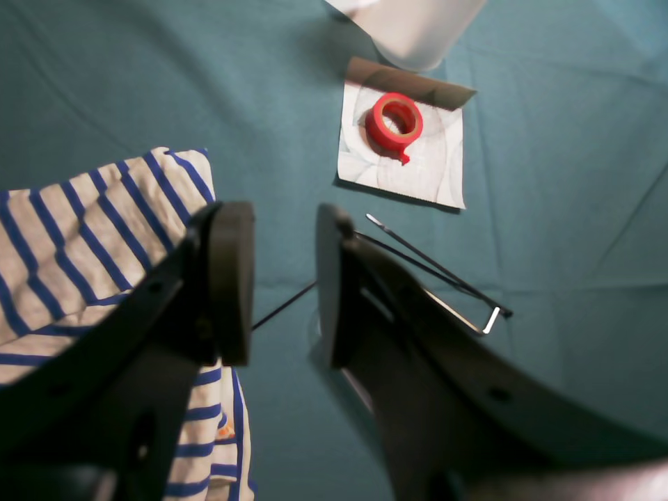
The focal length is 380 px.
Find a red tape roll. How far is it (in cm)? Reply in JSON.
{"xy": [396, 105], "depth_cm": 33.0}
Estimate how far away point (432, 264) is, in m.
0.316
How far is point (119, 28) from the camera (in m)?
0.288
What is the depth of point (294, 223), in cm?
29.0
